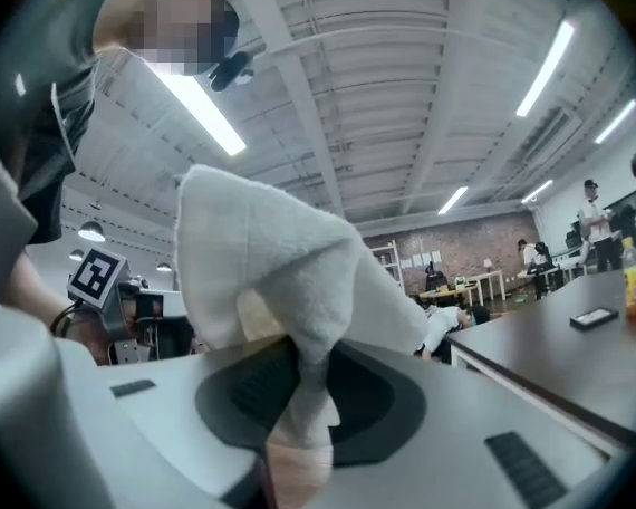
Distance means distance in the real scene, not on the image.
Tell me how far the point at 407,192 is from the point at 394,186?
311mm

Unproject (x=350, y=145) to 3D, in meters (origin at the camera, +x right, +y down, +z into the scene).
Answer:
(0.479, -1.569, 2.165)

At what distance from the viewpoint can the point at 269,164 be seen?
235.7 cm

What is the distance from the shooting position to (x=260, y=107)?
1.44 metres

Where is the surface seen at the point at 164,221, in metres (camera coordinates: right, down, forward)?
(-3.523, -0.742, 3.044)

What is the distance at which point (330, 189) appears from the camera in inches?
103.67

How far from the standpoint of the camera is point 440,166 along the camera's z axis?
266.8cm

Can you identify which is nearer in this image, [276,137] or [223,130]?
[223,130]

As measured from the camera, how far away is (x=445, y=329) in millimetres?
1174

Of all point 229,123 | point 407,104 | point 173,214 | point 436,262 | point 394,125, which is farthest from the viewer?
point 436,262

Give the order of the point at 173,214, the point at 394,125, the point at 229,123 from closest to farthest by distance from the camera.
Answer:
the point at 229,123
the point at 394,125
the point at 173,214

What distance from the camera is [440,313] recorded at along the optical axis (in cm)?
132.5

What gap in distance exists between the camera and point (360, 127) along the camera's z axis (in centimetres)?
186.1

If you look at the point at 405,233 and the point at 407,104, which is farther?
the point at 405,233

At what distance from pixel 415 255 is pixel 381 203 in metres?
1.64

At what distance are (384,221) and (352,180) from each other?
1.86 m

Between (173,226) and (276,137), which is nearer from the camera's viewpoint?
(276,137)

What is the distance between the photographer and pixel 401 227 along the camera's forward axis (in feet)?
14.09

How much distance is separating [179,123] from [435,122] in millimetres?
3105

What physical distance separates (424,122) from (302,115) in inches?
67.19

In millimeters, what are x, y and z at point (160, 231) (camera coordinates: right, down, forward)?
(-4485, -630, 3732)

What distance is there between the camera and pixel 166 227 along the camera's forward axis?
311.6cm

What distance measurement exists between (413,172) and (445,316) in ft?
8.51
